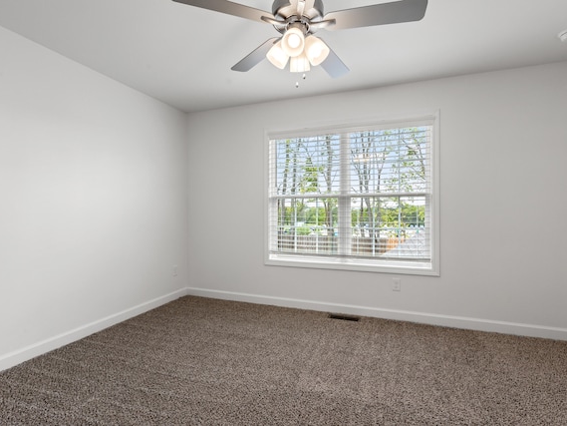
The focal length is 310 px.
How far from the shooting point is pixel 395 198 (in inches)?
131

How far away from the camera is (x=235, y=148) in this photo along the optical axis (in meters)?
3.95

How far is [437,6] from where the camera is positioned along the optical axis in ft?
6.51

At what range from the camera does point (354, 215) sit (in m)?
3.51

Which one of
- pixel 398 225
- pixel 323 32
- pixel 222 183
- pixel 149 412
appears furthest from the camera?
pixel 222 183

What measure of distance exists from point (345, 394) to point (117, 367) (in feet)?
5.35

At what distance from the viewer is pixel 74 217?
2.80 meters

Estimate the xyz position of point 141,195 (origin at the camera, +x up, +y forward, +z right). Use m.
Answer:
(0.20, 3.54, -1.59)

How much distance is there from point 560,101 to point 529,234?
119 centimetres

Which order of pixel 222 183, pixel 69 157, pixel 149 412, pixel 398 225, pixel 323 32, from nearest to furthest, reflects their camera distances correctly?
pixel 149 412, pixel 323 32, pixel 69 157, pixel 398 225, pixel 222 183

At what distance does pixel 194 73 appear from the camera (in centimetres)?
300

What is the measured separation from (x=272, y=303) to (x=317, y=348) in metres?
1.21

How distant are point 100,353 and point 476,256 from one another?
3415mm

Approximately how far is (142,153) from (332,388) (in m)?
3.03

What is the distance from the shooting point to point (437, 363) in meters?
2.33

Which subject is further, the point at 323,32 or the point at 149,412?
the point at 323,32

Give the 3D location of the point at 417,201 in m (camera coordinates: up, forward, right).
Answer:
(0.12, 3.25, 1.40)

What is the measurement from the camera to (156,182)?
3.75 m

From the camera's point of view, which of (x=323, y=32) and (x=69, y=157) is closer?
(x=323, y=32)

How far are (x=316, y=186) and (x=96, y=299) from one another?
8.29ft

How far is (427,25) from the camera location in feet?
7.18

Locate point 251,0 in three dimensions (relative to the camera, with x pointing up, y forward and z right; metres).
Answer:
(1.32, 1.96, -0.20)
